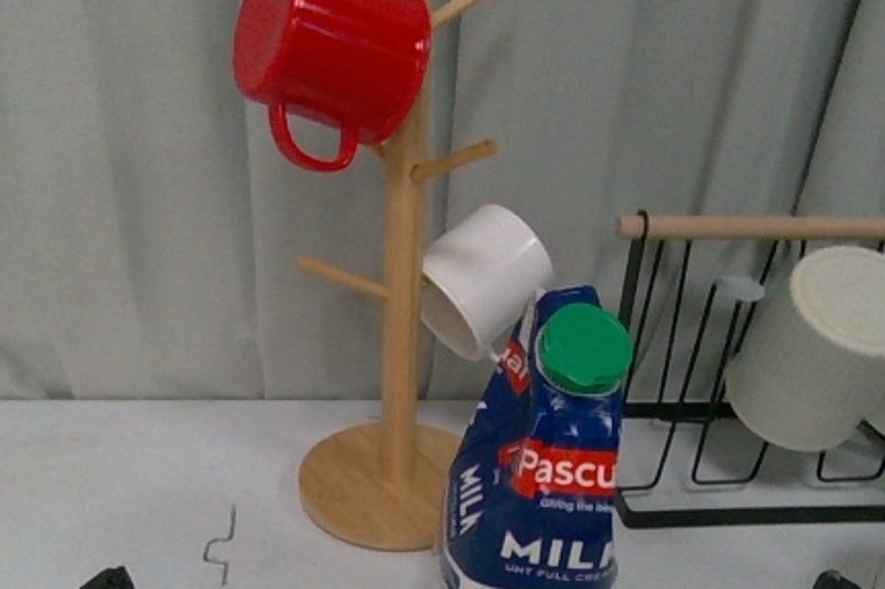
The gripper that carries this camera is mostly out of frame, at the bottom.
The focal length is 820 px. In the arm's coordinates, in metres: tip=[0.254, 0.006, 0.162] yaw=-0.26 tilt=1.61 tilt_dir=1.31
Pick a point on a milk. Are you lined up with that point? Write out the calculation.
Milk: pixel (530, 579)
Where the gripper would land, going straight down: below the image
Error right in the image ≈ 0.050 m
Error up in the image ≈ 0.154 m
Image right, in the arm's axes = (cos(yaw), sin(yaw)) = (cos(-0.26), sin(-0.26)) = (0.966, -0.257)
Image up, in the arm's axes = (-sin(yaw), cos(yaw)) = (0.257, 0.966)
Move = error right × image right + error up × image up = 0.050 × (0.966, -0.257) + 0.154 × (0.257, 0.966) = (0.088, 0.136) m
New position = tip + move = (0.254, 0.006) + (0.088, 0.136) = (0.342, 0.142) m
Distance to move = √(0.088² + 0.136²) = 0.162 m
Lined up (within 0.02 m)? 0.162 ≥ 0.02, so no
